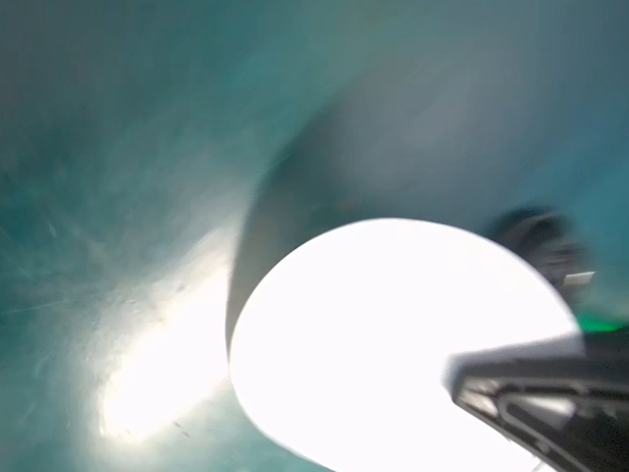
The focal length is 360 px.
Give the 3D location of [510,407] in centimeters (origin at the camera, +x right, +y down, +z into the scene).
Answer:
(7.0, 6.0, 14.8)

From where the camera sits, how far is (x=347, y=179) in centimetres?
16.1

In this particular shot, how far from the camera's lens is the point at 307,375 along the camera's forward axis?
0.15 m

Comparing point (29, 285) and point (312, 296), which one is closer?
point (29, 285)

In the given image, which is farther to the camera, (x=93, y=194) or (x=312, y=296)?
(x=312, y=296)

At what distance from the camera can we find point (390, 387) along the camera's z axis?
15.7 cm

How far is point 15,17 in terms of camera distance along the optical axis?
0.276 ft

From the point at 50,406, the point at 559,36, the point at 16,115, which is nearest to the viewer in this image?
the point at 16,115

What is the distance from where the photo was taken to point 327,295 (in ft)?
0.45

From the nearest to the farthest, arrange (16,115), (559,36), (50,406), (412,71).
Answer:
(16,115) < (50,406) < (412,71) < (559,36)

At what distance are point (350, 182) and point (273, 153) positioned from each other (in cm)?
4.0

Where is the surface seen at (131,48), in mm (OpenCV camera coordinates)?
(-54, -52, 102)

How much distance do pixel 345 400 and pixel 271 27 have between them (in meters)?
0.14

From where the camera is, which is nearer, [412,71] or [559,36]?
[412,71]

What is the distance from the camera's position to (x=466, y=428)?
16.6cm

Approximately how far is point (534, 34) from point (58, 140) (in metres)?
0.21

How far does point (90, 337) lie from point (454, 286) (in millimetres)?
133

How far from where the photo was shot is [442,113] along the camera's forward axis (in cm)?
18.1

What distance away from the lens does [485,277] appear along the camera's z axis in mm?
144

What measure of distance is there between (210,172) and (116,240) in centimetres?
3.9

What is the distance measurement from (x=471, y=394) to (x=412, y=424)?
0.03 meters

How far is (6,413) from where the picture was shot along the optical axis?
104mm

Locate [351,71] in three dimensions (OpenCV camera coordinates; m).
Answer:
(0.012, -0.058, 0.148)
